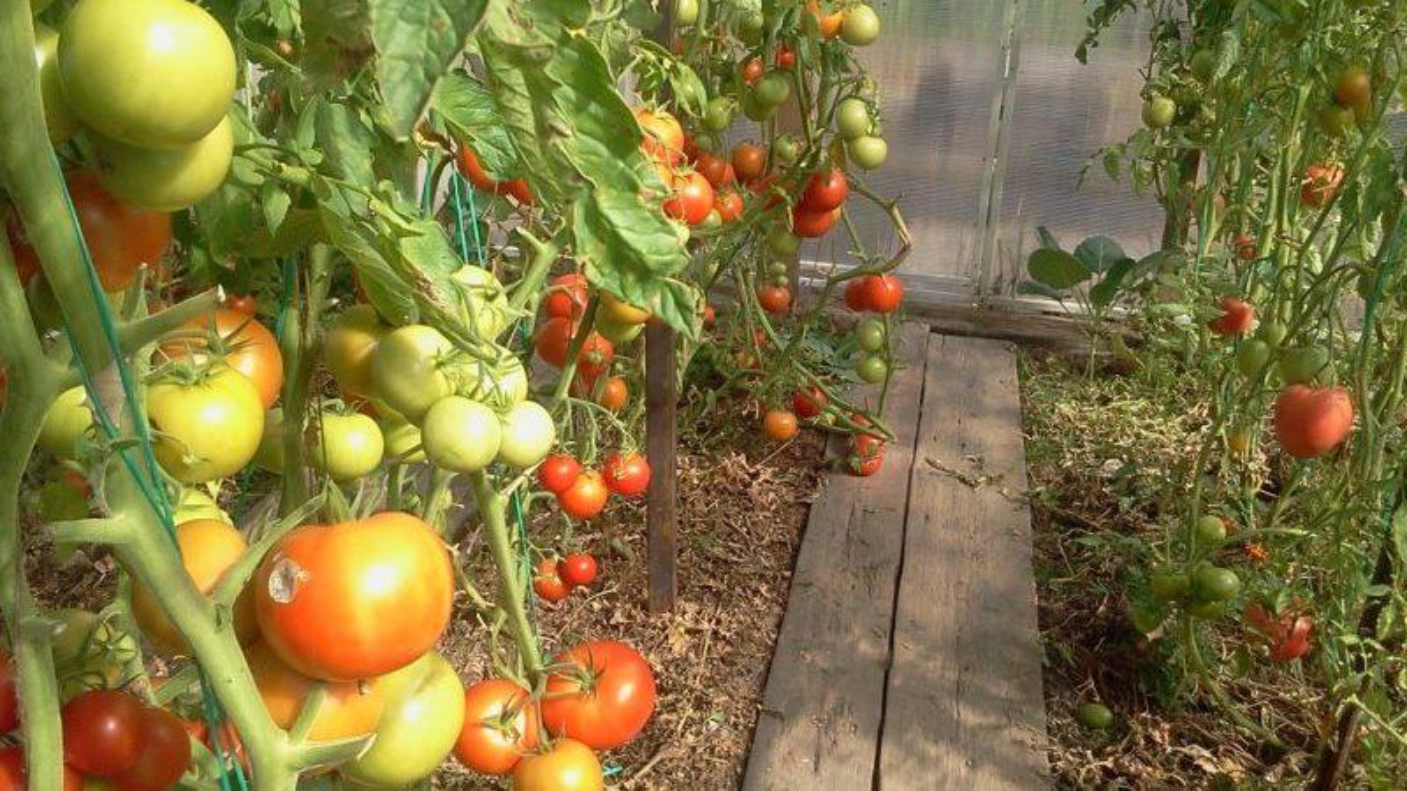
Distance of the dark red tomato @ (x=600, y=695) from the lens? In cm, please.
103.3 cm

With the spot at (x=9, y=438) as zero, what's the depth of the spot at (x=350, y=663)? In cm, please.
9.4 cm

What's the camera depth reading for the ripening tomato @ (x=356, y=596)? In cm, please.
63.6 cm

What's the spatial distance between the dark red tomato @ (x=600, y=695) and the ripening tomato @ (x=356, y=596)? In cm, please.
41.7 cm

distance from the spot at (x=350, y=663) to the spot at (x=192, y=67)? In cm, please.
24.1 cm

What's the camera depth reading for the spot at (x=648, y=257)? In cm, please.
55.7 cm

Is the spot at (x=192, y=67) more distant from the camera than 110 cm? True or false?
false

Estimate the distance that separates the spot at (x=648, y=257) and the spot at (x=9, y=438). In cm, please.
21.4 cm

